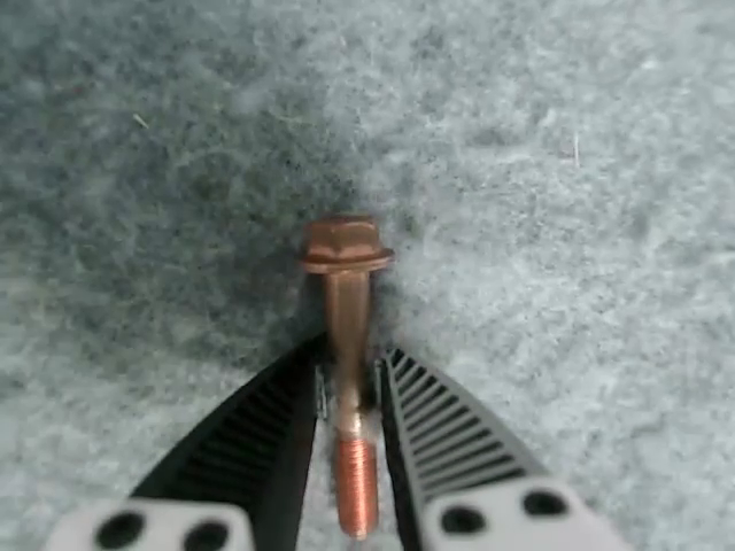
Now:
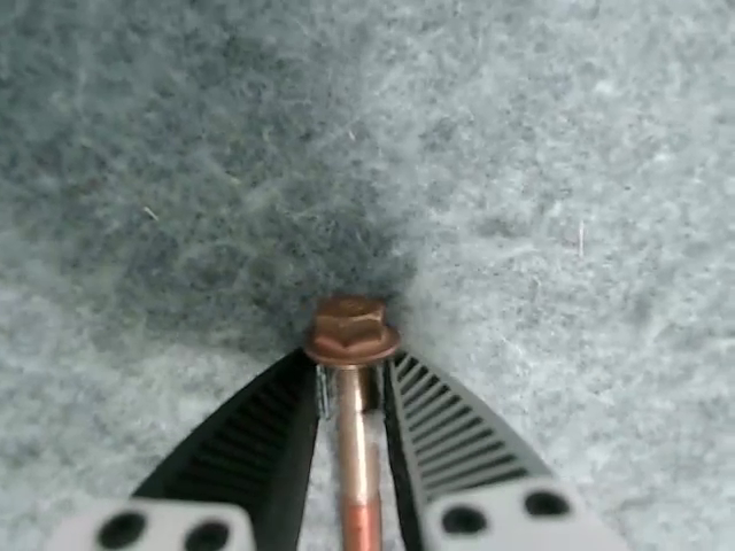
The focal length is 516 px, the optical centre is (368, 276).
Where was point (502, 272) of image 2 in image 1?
[500, 184]
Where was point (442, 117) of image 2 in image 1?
[432, 25]
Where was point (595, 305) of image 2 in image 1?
[594, 220]
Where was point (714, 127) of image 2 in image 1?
[699, 38]
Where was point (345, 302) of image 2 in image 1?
[342, 210]
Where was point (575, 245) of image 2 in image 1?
[571, 156]
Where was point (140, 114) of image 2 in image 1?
[128, 18]
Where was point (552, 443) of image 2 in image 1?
[559, 367]
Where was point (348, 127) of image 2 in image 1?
[339, 34]
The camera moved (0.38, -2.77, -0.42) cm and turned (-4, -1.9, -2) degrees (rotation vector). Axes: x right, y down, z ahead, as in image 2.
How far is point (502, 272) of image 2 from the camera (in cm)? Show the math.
Match in image 1: (500, 184)
Lens distortion: small
Without the rotation = (500, 184) rotated by (4, 1.9, 2) degrees = (524, 150)
Parallax in y = 150 - 272 = -122 px
Pixels from centre = 150 - 276 = -126 px
Depth = (focal length · move down - pixels from centre · move ahead) / parallax = (516 · (-2.77) - (-126) · (-0.42)) / (-122) = (-1429.32 - 52.92) / (-122) = -1482.24 / (-122) = 12.1 cm
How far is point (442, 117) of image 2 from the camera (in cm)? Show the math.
Match in image 1: (432, 25)
Lens distortion: small
Without the rotation = (432, 25) rotated by (4, 1.9, 2) degrees = (462, -20)
Parallax in y = -20 - 117 = -137 px
Pixels from centre = -20 - 276 = -296 px
Depth = (focal length · move down - pixels from centre · move ahead) / parallax = (516 · (-2.77) - (-296) · (-0.42)) / (-137) = (-1429.32 - 124.32) / (-137) = -1553.64 / (-137) = 11.3 cm
